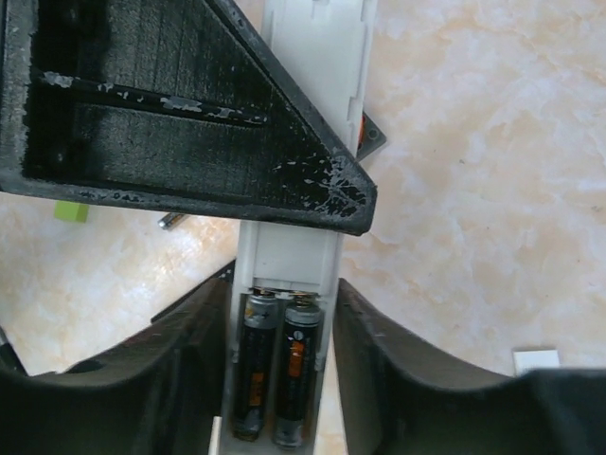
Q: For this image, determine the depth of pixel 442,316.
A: It's roughly 308 millimetres from the lens.
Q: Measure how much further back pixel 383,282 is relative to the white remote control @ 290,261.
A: Depth difference is 209 millimetres.
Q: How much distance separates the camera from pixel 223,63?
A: Looks like 94 millimetres.
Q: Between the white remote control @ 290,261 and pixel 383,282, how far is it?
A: About 222 millimetres apart.
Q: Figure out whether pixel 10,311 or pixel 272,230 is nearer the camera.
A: Looks like pixel 272,230.
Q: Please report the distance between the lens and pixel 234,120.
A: I'd say 94 millimetres.
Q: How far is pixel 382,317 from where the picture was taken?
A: Roughly 108 millimetres.
